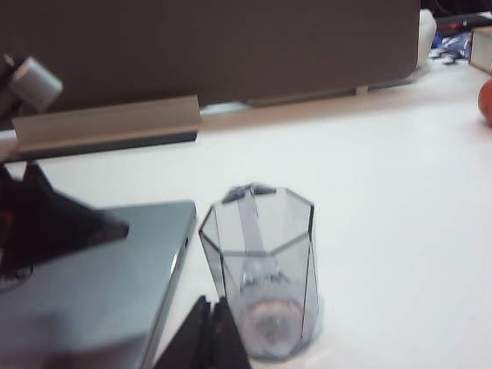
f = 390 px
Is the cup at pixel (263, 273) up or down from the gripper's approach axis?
down

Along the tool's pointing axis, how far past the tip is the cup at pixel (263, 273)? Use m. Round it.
0.12 metres

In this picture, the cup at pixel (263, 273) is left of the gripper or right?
right

